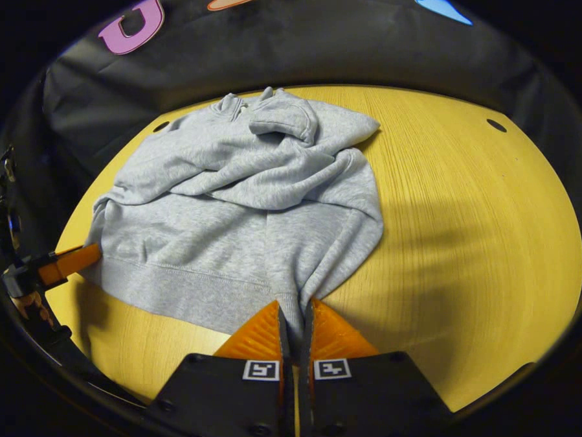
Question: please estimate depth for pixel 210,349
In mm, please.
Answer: 132

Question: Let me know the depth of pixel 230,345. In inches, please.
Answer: 3.3

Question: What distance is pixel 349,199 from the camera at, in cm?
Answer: 19.3

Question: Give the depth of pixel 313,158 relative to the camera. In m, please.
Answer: 0.191

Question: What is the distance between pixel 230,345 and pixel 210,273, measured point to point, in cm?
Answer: 10.0

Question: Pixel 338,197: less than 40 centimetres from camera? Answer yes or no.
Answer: Yes

